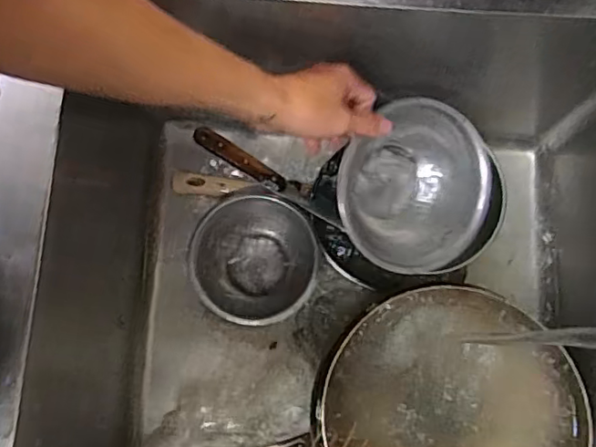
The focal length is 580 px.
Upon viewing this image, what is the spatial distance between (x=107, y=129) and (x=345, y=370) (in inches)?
16.39

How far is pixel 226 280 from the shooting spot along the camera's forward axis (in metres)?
0.70

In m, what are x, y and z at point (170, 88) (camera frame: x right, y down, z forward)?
(-0.094, -0.100, 0.427)

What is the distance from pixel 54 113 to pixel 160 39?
118 millimetres

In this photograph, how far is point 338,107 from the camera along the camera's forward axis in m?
0.49

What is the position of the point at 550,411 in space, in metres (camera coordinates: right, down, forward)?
(0.274, 0.204, 0.624)

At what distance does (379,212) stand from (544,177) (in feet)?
0.80

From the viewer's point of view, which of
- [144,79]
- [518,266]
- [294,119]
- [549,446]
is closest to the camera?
[144,79]

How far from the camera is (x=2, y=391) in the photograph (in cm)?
40.6

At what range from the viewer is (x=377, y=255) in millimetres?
593

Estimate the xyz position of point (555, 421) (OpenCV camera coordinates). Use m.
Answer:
(0.277, 0.214, 0.620)

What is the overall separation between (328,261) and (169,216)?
0.21 metres

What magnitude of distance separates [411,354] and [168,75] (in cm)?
39.9

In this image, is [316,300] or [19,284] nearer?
[19,284]

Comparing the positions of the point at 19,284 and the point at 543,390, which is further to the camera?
the point at 543,390

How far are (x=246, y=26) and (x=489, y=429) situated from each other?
1.623ft

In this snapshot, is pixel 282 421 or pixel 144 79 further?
pixel 282 421

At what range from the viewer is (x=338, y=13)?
482 mm

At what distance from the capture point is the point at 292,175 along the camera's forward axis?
0.73 m

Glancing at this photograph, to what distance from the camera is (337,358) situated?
63.9 centimetres

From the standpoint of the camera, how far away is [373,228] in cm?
61.9

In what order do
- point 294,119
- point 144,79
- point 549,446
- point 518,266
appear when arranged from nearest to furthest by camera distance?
point 144,79 < point 294,119 < point 549,446 < point 518,266

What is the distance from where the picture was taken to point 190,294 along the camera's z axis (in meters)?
0.71
